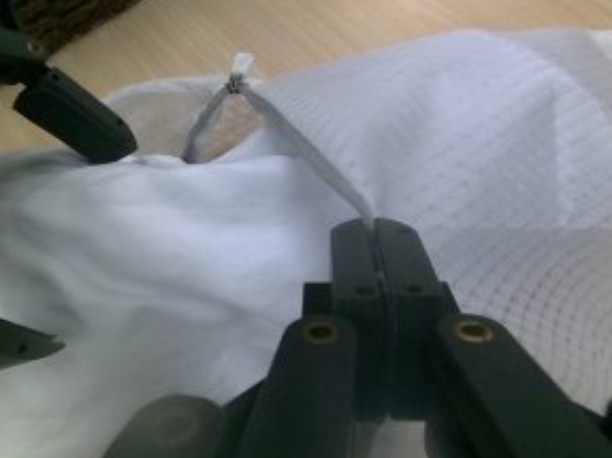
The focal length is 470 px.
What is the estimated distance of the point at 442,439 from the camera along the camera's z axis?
0.07 meters

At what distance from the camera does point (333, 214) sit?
0.17m

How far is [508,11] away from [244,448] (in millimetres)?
320

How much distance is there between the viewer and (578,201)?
0.21 metres

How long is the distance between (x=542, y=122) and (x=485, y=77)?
0.109 feet

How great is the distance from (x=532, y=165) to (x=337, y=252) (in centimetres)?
14.1

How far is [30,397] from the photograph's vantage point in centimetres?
18.9

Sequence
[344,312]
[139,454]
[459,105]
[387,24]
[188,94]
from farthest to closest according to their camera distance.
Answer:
[387,24] → [188,94] → [459,105] → [344,312] → [139,454]

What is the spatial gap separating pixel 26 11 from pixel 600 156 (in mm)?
310

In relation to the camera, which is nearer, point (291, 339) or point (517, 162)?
point (291, 339)

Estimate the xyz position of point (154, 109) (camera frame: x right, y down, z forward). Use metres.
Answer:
(-0.078, -0.062, 0.243)

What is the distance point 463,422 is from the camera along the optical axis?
6.1 cm

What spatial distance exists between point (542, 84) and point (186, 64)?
200 mm

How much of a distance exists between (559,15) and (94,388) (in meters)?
0.33

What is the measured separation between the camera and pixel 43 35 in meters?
0.28

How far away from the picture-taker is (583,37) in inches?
10.15

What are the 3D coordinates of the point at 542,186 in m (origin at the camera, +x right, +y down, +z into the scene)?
(0.106, -0.019, 0.201)

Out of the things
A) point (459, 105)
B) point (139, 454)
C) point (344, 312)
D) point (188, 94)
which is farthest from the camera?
point (188, 94)

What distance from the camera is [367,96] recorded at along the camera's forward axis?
0.18m

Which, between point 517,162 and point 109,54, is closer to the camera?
point 517,162

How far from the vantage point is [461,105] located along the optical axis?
0.612 feet

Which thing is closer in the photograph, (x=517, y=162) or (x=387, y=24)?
(x=517, y=162)

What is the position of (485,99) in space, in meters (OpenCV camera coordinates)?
(0.075, -0.054, 0.189)
